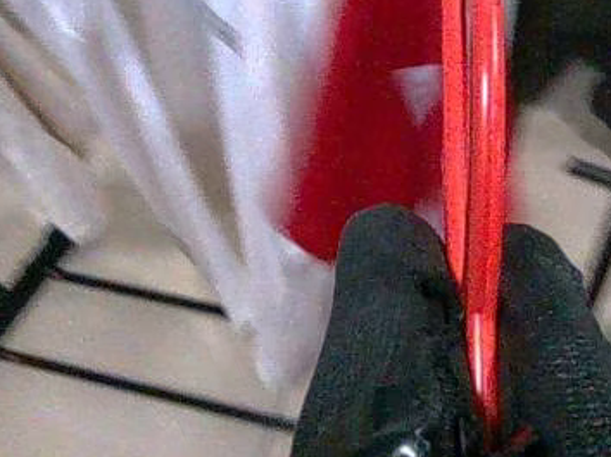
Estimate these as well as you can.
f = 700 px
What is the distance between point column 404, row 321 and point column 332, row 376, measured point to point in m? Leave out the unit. 0.008
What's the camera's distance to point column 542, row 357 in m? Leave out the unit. 0.063
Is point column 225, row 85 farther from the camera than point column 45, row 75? No
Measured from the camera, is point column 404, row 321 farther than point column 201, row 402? No
